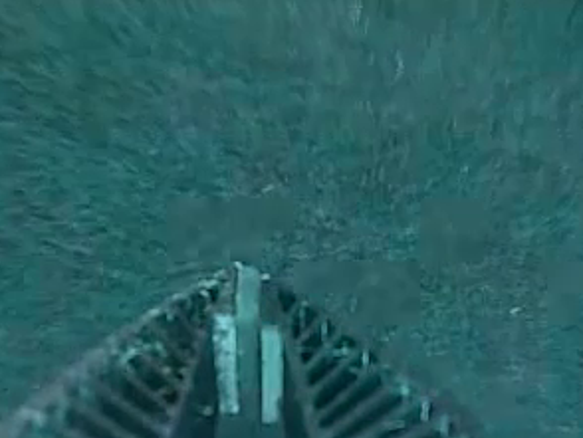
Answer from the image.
- how much farther is point 395,34 compared to point 217,363
Give it in cm.
- about 3.4 centimeters
- From the camera, how far is point 58,131 (cm)?
- about 15.3 centimeters
- Estimate the distance between the camera and point 276,64. Give it in cm.
- about 15.4 centimeters
- distance from camera to point 145,64 (cm)?
- about 15.2 centimeters
- In the actual world, point 217,363 is how far from point 145,64 (cm)?
- about 5.7 centimeters
- Distance of point 185,133 from the lens (cm)?
- about 15.6 centimeters
- Can you tell how far point 153,50 is from the camera (cm)?
- about 15.1 centimeters
